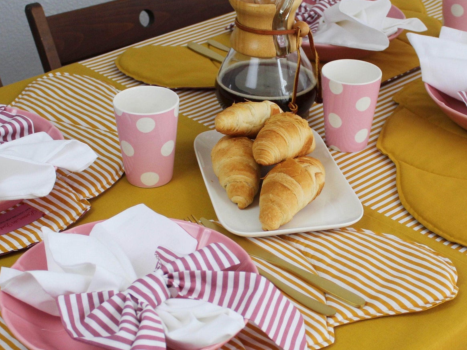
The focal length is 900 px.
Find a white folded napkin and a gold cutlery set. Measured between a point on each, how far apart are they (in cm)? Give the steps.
White folded napkin: at (118, 270), depth ~ 78.0 cm
Gold cutlery set: at (290, 269), depth ~ 85.9 cm
Gap across the image ~ 15.0 cm
Depth gap = 85.9 - 78.0 = 7.9 cm
Total distance = sqrt(gap across the image**2 + depth gap**2) = sqrt(15.0**2 + 7.9**2) = 17.0 cm
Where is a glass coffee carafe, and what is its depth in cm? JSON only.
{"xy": [266, 23], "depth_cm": 101.6}
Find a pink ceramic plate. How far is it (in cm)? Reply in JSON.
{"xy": [54, 332], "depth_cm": 77.0}
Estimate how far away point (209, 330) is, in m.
0.714
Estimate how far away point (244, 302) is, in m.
0.753
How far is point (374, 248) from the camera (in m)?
0.896
